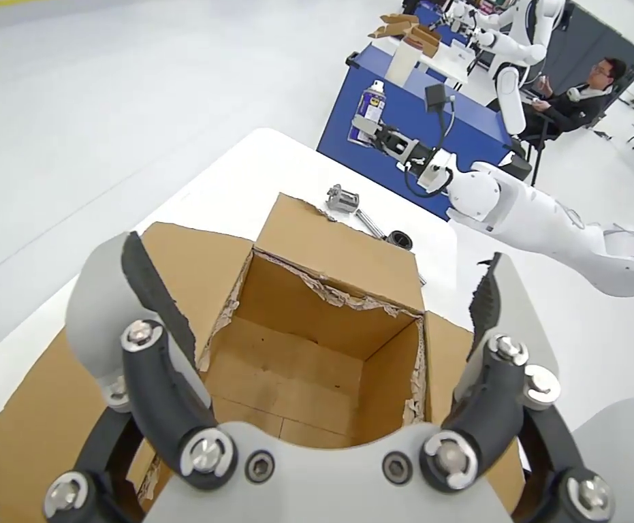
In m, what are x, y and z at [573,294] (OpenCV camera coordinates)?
(1.736, 0.228, 2.122)

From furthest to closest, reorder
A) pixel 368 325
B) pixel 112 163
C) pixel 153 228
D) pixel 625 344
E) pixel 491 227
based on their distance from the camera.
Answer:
pixel 625 344 > pixel 112 163 > pixel 491 227 > pixel 368 325 > pixel 153 228

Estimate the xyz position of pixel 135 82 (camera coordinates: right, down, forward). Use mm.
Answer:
(-1075, -1051, 1843)

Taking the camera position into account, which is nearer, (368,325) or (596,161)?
(368,325)

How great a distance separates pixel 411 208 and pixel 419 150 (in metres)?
0.285

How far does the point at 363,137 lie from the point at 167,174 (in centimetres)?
125.0

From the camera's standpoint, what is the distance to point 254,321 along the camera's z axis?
49.0 cm

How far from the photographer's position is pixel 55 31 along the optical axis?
74.45 inches

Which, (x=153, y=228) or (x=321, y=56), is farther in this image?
(x=321, y=56)

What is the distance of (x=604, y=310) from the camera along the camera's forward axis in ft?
6.974

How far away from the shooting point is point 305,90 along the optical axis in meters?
2.513

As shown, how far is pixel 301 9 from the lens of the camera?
3.827 meters

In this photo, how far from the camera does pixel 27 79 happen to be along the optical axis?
5.122 feet

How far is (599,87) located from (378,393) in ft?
9.862

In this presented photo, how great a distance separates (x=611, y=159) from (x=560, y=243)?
19.636 ft

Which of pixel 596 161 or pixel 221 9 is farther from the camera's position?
pixel 596 161

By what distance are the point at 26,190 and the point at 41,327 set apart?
1197 mm

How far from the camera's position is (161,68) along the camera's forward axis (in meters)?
2.031

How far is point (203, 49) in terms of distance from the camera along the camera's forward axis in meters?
2.371

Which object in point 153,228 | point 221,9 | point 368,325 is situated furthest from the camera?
point 221,9

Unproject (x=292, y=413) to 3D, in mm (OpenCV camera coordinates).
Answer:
(-32, 197, 436)

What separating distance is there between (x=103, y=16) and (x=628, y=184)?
6.181 m

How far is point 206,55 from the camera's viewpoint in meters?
2.322
